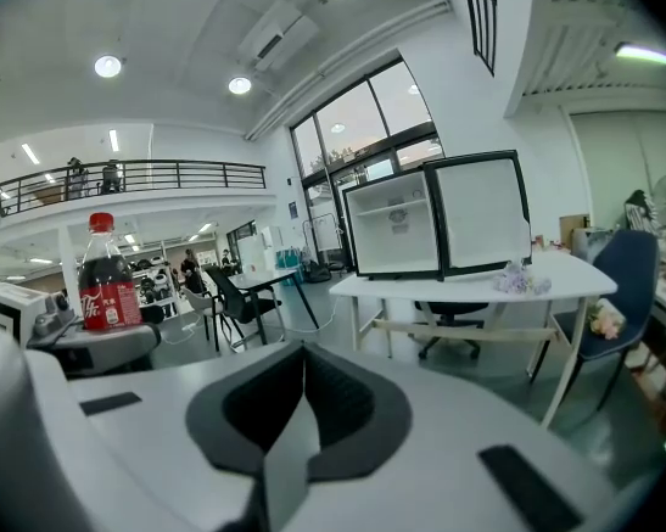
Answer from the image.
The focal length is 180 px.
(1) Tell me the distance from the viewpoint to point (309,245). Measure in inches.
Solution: ~196.3 inches.
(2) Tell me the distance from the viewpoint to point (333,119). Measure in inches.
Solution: ~156.3 inches.
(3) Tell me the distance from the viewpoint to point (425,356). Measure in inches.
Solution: ~51.0 inches.
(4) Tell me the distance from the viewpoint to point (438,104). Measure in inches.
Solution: ~95.9 inches.
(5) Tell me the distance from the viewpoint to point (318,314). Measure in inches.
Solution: ~99.2 inches.
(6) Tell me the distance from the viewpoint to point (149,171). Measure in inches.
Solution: ~109.0 inches.
